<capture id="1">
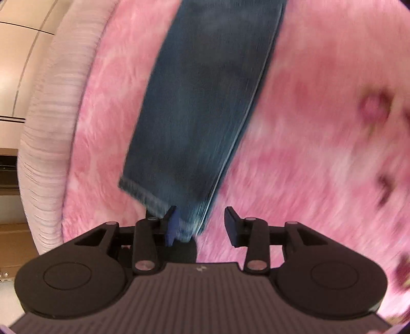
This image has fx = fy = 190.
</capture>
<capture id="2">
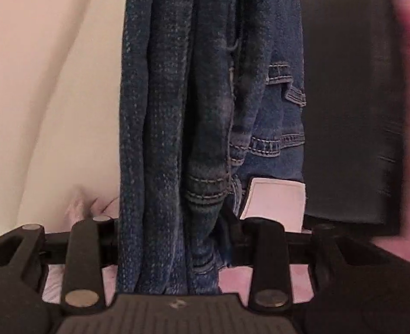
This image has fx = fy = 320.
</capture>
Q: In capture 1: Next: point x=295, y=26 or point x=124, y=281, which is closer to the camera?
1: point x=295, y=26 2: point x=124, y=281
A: 2: point x=124, y=281
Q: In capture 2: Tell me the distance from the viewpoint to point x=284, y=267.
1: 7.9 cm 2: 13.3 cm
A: 1: 7.9 cm
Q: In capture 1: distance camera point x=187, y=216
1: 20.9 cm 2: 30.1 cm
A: 1: 20.9 cm
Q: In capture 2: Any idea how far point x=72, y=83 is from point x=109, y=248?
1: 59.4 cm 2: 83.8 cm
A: 1: 59.4 cm
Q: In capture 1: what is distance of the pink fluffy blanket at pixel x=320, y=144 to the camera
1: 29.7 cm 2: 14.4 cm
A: 2: 14.4 cm
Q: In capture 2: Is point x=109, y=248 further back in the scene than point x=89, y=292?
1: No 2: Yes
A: 2: Yes
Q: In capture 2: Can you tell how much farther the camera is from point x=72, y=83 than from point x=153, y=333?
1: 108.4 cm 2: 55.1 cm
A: 2: 55.1 cm
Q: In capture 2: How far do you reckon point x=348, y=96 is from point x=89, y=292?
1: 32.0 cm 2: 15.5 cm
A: 1: 32.0 cm
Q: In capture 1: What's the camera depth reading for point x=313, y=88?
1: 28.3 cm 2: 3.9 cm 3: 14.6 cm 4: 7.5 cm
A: 3: 14.6 cm
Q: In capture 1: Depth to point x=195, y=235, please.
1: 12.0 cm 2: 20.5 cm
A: 2: 20.5 cm
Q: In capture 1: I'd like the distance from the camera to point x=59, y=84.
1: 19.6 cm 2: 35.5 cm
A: 2: 35.5 cm
